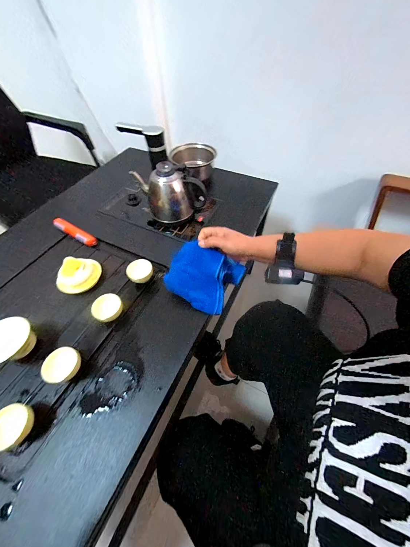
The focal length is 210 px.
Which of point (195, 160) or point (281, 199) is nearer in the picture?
point (195, 160)

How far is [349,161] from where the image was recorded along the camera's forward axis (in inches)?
27.20

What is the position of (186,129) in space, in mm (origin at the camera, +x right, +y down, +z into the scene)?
(-85, -652, 952)

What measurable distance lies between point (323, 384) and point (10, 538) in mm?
478

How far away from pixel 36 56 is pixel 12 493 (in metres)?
1.454

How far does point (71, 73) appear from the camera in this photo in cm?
94.3

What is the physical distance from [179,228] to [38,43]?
104.6 centimetres

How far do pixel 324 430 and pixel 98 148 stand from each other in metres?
1.479

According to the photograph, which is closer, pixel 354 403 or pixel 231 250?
pixel 354 403

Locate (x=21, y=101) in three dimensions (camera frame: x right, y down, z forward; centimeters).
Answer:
(-85.4, -80.1, 97.7)

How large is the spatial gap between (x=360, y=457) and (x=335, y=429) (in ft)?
0.105

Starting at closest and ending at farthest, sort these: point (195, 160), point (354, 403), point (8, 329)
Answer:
1. point (354, 403)
2. point (8, 329)
3. point (195, 160)

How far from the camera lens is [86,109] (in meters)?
1.042

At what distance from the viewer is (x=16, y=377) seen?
1.321 feet

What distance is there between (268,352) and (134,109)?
1219mm

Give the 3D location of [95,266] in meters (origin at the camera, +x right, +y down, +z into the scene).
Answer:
(-0.277, -0.018, 0.524)

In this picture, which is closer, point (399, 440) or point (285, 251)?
point (399, 440)

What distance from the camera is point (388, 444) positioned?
0.620 ft

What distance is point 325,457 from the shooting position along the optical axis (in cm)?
21.4

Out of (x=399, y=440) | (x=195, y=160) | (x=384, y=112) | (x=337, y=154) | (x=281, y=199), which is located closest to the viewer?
(x=399, y=440)

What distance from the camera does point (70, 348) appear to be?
392mm

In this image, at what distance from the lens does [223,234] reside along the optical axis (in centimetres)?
42.5

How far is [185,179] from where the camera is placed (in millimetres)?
576
